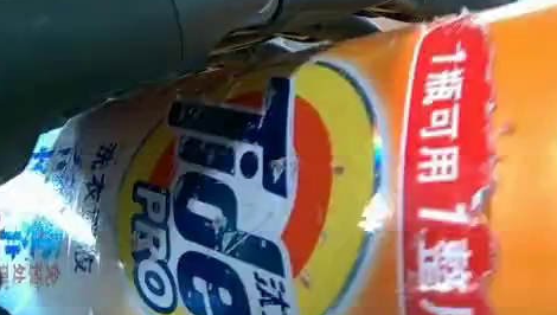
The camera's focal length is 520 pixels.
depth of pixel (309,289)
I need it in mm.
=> It's roughly 88 mm from the lens.
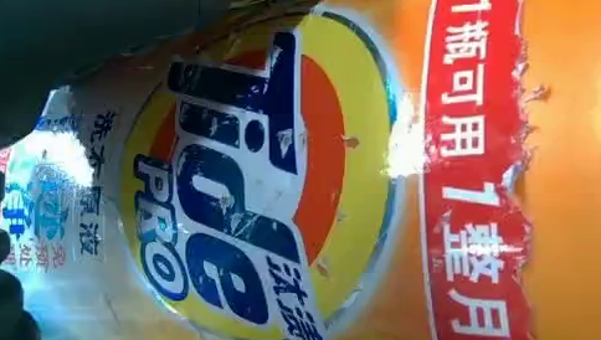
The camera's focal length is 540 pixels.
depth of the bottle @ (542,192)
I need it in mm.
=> It's roughly 69 mm from the lens.
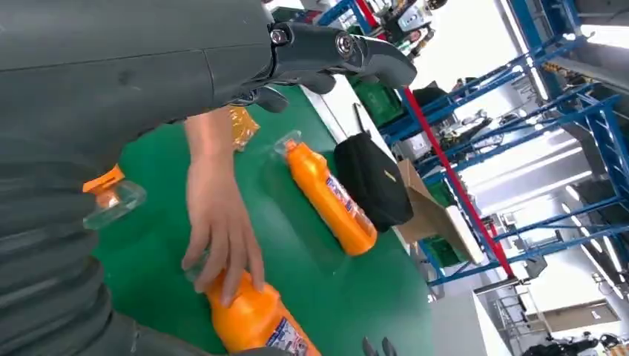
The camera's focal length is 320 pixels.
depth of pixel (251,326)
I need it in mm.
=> It's roughly 336 mm from the lens.
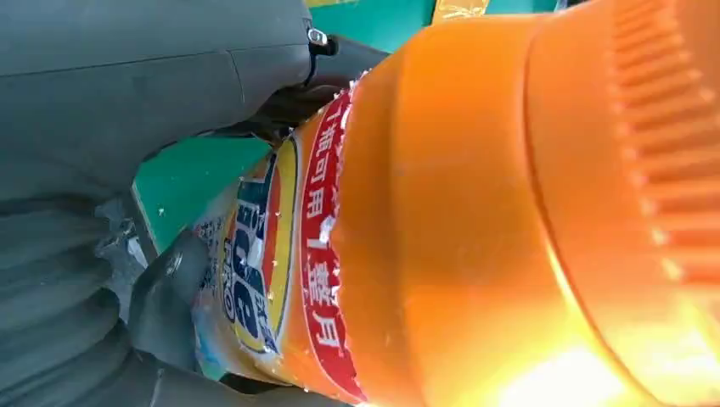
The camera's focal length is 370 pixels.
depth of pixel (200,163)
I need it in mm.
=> It's roughly 265 mm from the lens.
